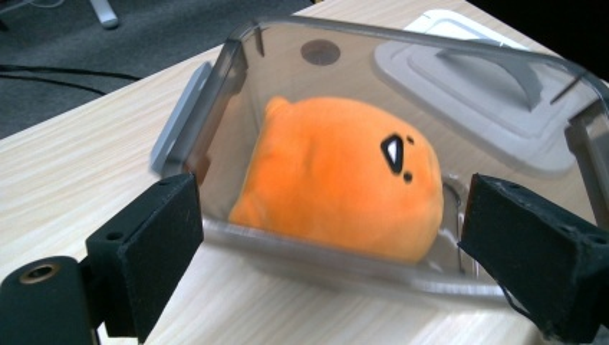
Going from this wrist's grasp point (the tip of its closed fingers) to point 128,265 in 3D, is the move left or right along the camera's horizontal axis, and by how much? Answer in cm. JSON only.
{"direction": "left", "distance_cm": 4.4}

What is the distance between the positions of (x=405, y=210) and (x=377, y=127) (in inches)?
2.14

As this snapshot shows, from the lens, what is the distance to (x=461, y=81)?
1.210 ft

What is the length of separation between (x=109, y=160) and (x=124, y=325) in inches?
11.20

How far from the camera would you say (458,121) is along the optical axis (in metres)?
0.338

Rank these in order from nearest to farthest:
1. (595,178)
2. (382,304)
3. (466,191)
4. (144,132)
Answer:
(595,178), (382,304), (466,191), (144,132)

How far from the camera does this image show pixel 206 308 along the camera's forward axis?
0.237m

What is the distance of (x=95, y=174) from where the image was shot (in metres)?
0.292

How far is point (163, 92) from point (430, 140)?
29.5cm

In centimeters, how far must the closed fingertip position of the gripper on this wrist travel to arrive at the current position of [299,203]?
7.2

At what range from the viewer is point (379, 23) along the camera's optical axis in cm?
42.1

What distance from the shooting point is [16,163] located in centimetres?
29.6

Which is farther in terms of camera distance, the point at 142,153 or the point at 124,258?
the point at 142,153

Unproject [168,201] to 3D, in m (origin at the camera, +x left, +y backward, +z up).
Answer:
(0.034, -0.078, -0.007)

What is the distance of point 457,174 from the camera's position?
0.304 metres

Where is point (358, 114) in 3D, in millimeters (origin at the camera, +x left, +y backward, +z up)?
(-35, -202, 38)

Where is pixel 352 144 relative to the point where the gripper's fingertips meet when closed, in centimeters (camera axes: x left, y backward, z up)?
(-1.9, -7.4, 2.4)

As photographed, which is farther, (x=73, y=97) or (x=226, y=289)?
(x=73, y=97)

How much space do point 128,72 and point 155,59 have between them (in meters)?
0.119

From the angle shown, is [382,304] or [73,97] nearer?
[382,304]

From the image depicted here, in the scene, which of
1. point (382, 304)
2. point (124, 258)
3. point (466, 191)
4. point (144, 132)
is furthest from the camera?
point (144, 132)

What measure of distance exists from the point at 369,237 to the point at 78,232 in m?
0.247

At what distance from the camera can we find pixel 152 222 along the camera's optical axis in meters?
0.070

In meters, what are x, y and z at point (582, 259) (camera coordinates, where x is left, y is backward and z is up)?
(-0.055, -0.061, -0.017)

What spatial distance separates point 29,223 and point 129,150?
0.101 metres

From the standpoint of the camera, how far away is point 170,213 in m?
0.078

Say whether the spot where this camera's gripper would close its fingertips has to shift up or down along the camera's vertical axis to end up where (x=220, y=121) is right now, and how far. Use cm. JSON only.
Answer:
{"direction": "up", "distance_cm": 3.8}
